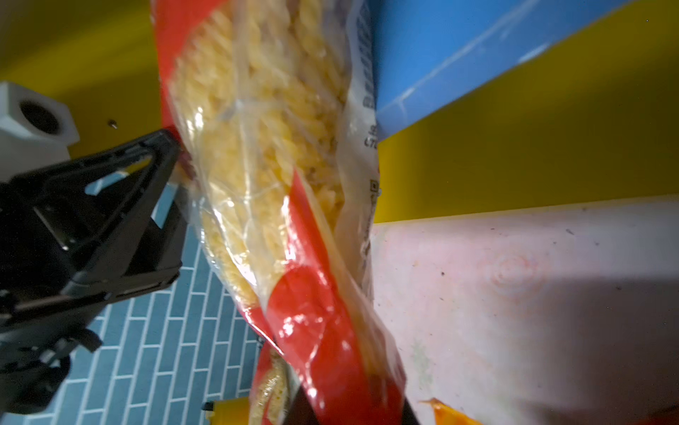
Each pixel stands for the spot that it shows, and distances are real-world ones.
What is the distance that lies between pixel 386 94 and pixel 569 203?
132 mm

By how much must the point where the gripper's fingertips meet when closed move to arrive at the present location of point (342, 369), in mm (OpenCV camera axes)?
(0, -16, -35)

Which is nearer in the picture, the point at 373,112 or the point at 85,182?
the point at 373,112

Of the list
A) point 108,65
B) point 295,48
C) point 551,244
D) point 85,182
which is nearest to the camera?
point 295,48

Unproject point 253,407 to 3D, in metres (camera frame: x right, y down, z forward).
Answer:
(-0.182, 0.342, 0.471)

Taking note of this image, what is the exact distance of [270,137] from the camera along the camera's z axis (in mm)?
67

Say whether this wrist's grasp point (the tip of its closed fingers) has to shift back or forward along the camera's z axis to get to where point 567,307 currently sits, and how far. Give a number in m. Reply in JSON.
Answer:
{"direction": "forward", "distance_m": 0.042}

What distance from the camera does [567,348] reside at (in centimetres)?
13.3

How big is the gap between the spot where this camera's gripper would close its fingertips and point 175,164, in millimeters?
122

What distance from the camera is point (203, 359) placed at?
66.4cm

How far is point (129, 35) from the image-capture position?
20.9 cm

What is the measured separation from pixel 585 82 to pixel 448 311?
0.544 ft

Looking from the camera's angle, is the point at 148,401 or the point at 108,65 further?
the point at 148,401

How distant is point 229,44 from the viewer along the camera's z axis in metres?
0.068

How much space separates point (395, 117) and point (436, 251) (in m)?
0.171

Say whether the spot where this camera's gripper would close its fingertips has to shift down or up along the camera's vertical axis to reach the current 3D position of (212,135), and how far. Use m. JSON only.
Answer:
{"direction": "up", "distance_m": 0.076}

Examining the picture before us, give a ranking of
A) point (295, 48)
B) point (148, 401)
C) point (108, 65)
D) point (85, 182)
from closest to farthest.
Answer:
1. point (295, 48)
2. point (85, 182)
3. point (108, 65)
4. point (148, 401)

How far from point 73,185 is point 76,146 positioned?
0.111m

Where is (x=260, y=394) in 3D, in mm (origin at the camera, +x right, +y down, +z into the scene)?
(-168, 316, 470)

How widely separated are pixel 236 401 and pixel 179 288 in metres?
0.315

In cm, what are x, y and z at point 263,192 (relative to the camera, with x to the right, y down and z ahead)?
(-2.4, -0.8, 6.9)

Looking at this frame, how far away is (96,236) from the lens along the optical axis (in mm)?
106

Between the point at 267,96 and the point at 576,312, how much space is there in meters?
0.182

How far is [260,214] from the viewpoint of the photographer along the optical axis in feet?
0.230

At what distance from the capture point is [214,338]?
685 mm

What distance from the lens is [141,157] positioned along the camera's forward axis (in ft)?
0.388
